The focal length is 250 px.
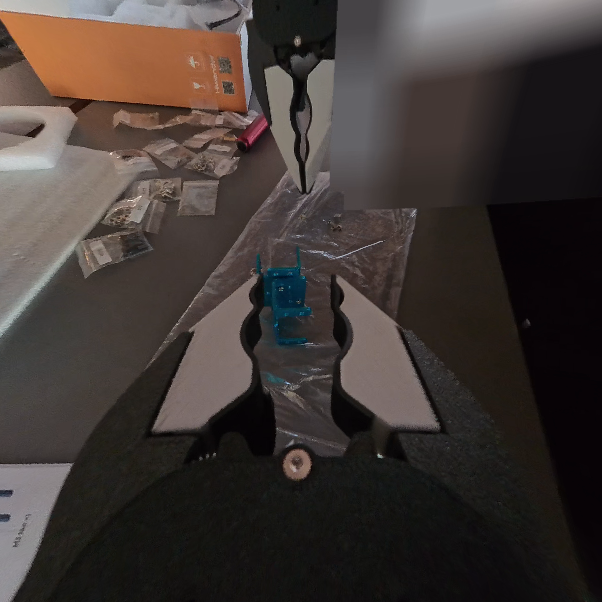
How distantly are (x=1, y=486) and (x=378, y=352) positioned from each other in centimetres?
23.6

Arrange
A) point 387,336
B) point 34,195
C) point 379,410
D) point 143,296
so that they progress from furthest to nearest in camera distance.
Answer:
point 34,195 → point 143,296 → point 387,336 → point 379,410

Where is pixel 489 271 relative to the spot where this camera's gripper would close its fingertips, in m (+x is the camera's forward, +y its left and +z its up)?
(0.122, -0.206, 0.018)

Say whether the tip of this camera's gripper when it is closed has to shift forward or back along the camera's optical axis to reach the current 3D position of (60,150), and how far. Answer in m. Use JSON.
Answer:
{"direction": "forward", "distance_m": 0.146}

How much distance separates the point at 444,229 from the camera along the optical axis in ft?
0.99

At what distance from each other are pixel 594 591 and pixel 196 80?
2.055ft

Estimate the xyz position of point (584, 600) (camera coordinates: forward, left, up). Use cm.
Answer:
(15.4, -17.2, -18.2)

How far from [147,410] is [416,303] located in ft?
0.78

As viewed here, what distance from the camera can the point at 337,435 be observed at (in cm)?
18.2

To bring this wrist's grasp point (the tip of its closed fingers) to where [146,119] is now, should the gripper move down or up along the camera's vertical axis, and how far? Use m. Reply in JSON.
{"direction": "up", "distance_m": 0.245}

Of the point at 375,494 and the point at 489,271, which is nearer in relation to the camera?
the point at 375,494

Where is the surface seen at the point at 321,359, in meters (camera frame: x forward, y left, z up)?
(0.209, -0.017, -0.048)

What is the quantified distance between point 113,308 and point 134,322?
25 millimetres

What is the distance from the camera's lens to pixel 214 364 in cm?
7.9

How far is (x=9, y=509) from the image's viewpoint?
147 millimetres

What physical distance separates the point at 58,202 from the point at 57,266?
8.7 centimetres

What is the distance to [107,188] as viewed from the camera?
0.28 m

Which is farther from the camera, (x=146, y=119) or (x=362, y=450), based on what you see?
(x=146, y=119)

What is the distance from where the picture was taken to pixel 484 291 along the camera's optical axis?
26.1 cm

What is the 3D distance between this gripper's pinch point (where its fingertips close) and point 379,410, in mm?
99

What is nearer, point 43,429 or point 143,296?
point 43,429

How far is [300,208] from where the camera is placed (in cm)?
29.9

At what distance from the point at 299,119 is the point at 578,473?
46.9cm

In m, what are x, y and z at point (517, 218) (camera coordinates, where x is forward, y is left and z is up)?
(0.277, -0.237, 0.091)

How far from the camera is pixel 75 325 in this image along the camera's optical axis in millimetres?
205

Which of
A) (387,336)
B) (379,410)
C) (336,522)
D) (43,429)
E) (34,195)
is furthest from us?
(34,195)

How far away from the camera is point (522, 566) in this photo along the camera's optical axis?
40 millimetres
